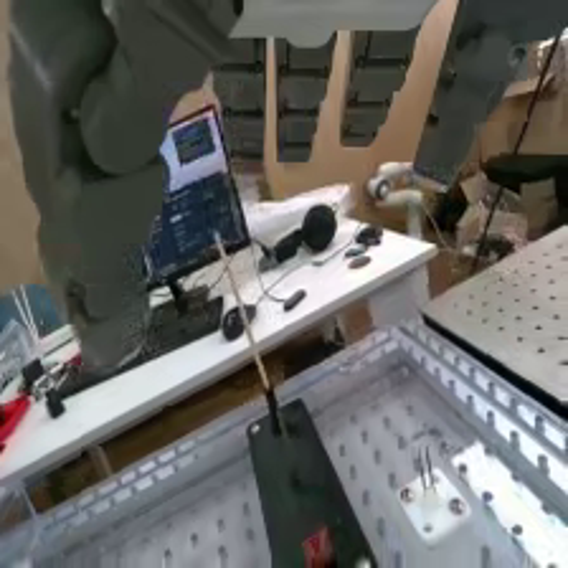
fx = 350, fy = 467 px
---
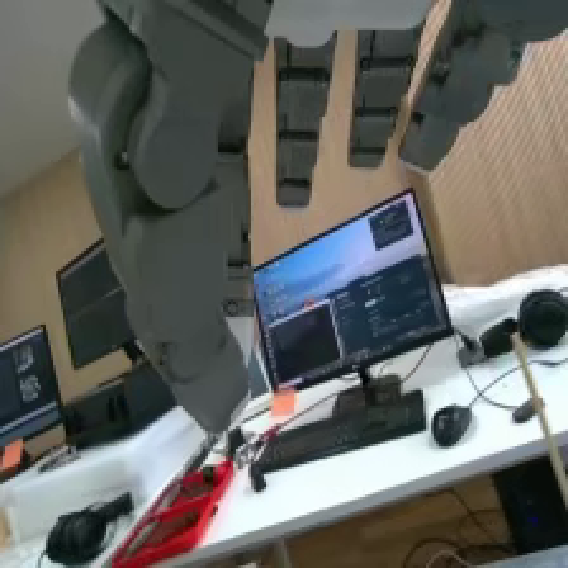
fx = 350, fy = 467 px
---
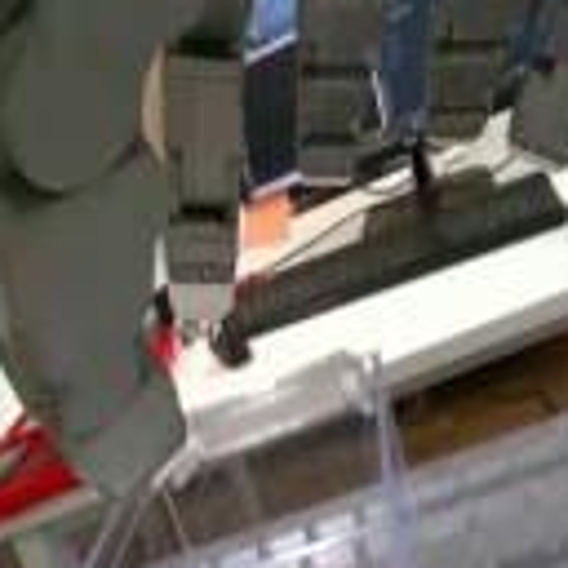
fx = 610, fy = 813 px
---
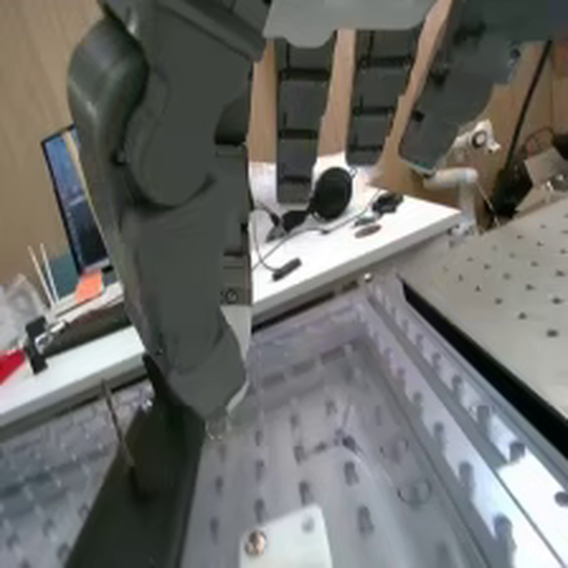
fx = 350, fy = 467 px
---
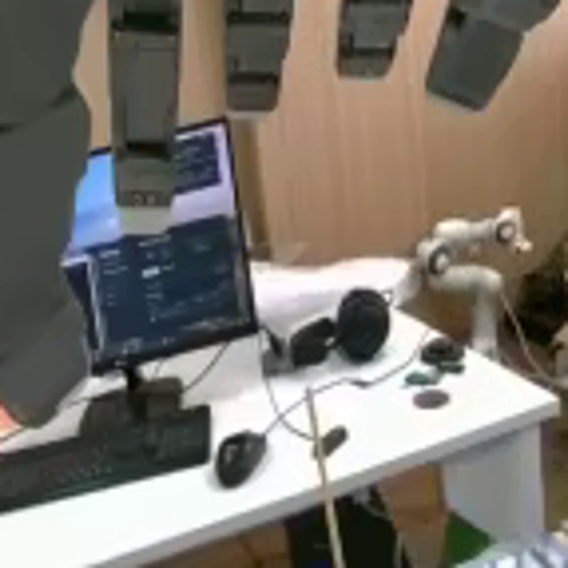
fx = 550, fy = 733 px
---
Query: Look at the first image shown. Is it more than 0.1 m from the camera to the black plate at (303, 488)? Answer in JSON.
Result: {"estimate": true}
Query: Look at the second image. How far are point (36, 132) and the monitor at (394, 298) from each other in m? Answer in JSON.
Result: {"estimate_m": 3.118}
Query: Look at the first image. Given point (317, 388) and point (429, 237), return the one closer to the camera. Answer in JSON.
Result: {"estimate": "point (317, 388)"}
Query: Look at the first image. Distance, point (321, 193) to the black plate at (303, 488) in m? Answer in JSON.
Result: {"estimate_m": 0.966}
